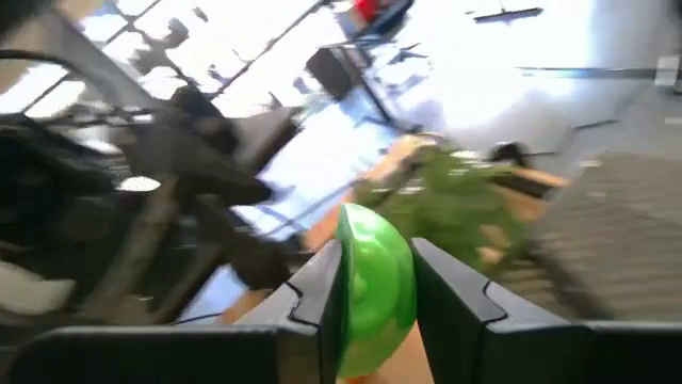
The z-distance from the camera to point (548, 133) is 172.5 cm.
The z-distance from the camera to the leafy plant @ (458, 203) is 29.6 cm.
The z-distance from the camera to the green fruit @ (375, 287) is 8.0 cm.
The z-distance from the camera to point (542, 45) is 224.7 cm.
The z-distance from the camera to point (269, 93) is 325.2 cm.
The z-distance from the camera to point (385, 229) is 9.1 cm.
